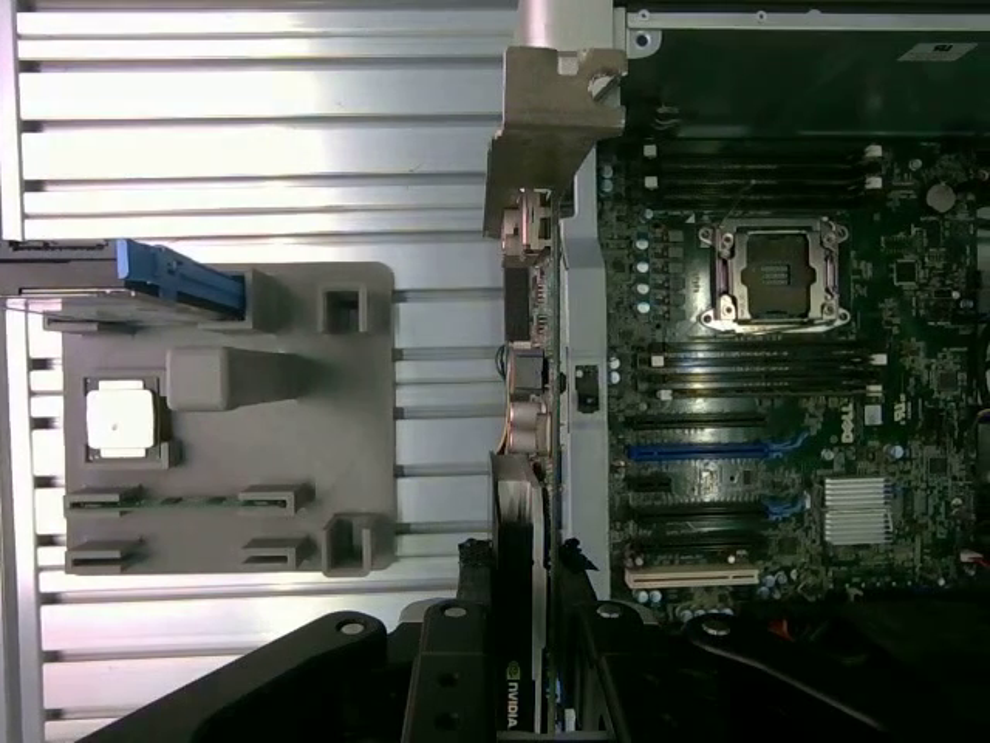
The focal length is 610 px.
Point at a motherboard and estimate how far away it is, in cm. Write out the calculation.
Pixel: (798, 359)
Opposite edges: (785, 601), (794, 143)
Size in pixels = √((794 − 785)² + (601 − 143)²) = 458 px
Physical size ≈ 30.7 cm
Depth = focal length × physical size / size in pixels = 610 × 30.7 / 458 = 40.9 cm
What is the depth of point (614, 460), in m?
0.405
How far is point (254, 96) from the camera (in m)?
0.408
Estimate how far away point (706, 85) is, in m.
0.318
